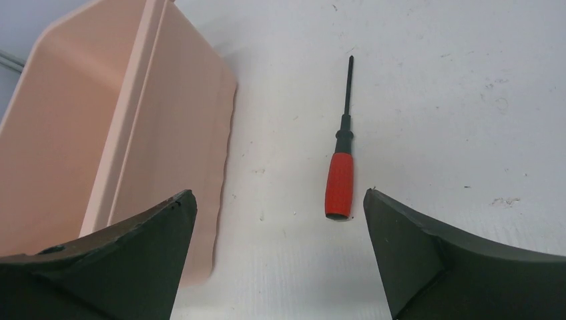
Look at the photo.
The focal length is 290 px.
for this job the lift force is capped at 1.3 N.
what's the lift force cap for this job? the lift force is capped at 1.3 N.
Distance of the screwdriver at pixel (340, 176) from the lens? Approximately 9.6 inches
Does the point at (291, 141) lie beyond 23 inches of the camera? Return a boolean. False
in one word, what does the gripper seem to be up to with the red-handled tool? grasping
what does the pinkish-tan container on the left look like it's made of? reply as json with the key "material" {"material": "plastic"}
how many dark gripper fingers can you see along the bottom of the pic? two gripper fingers
What depth does the camera see the bin at pixel (80, 127) at? Approximately 14.1 inches
